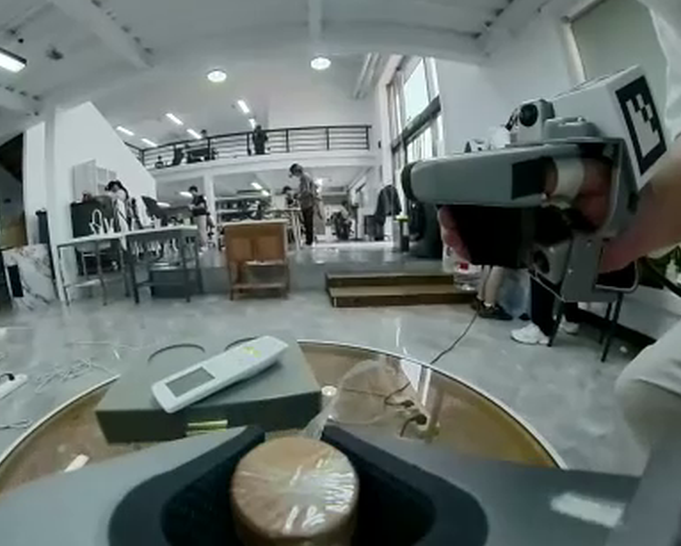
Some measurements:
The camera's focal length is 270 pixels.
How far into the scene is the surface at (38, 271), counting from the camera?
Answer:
208 centimeters from the camera.
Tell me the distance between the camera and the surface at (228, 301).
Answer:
The surface at (228, 301) sits about 245 centimeters away.
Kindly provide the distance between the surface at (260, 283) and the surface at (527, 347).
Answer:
229 centimeters or so.
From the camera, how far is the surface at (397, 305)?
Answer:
235 centimeters or so.
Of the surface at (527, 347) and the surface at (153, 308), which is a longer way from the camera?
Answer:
It would be the surface at (153, 308).
